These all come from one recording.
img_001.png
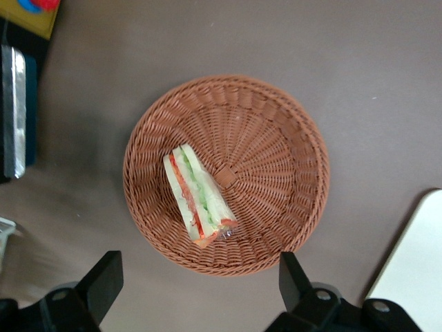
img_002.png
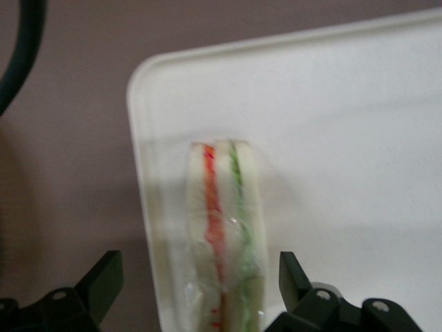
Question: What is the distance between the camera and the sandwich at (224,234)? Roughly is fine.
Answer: 166 mm

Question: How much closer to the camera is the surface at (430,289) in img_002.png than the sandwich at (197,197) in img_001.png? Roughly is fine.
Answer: 134 mm

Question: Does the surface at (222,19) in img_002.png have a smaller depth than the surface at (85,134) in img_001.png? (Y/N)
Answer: Y

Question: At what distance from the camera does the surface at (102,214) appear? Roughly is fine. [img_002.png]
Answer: 255 mm

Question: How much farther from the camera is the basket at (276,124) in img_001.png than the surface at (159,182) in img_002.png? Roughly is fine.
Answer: 165 mm

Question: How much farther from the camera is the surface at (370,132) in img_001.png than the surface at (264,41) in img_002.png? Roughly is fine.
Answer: 206 mm

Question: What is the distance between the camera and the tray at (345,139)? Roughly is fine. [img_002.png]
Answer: 206 mm

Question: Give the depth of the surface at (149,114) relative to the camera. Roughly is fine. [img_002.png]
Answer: 227 mm

